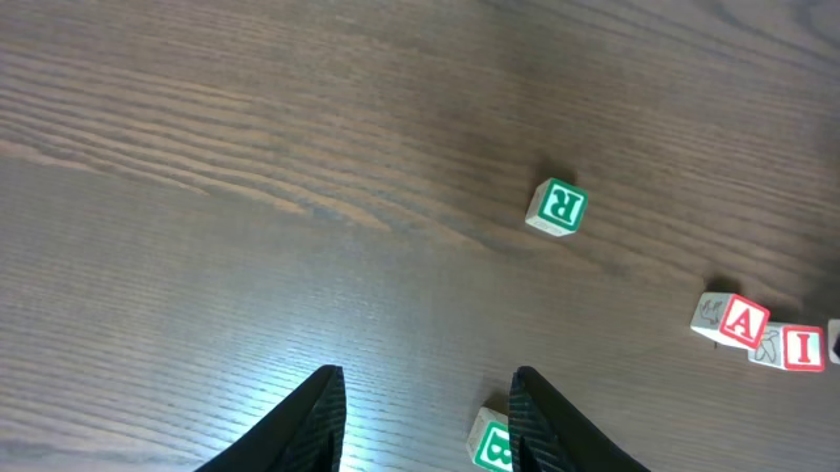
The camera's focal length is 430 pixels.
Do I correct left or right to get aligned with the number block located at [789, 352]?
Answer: right
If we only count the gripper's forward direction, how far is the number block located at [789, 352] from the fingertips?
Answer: 6.1 in
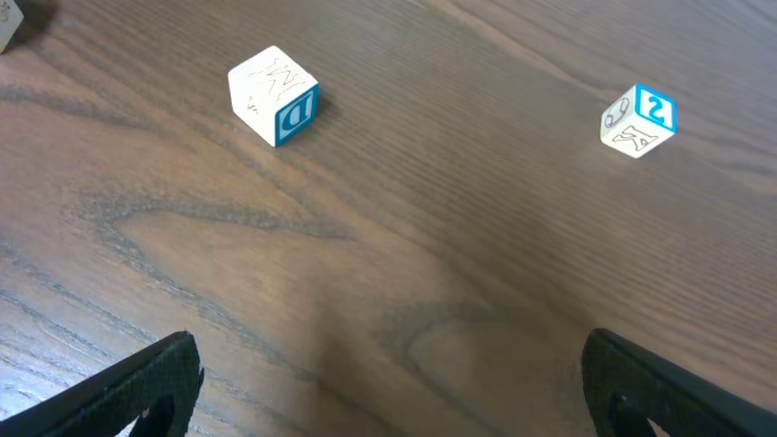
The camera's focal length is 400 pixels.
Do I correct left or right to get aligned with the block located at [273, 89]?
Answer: left
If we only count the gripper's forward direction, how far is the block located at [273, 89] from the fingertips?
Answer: 4.4 in
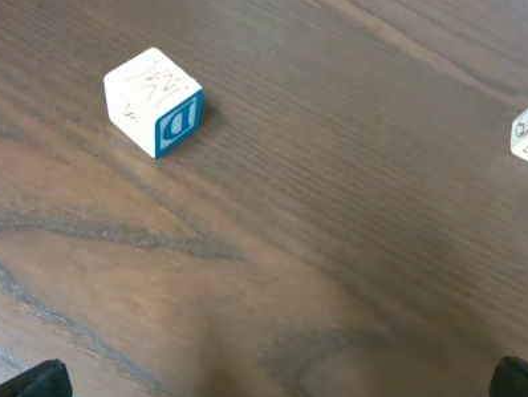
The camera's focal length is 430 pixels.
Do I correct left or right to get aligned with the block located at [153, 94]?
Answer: left
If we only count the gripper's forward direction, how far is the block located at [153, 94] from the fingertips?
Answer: 4.4 in
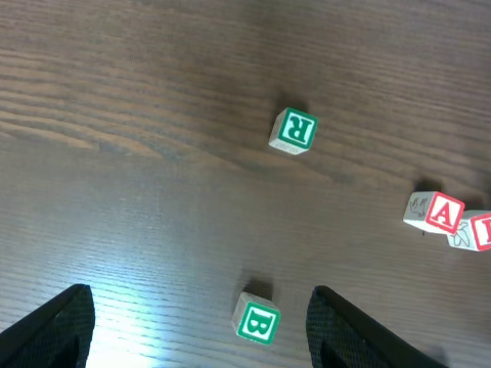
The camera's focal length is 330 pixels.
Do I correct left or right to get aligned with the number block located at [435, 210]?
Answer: right
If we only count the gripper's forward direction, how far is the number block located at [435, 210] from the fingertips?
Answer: 6.9 in
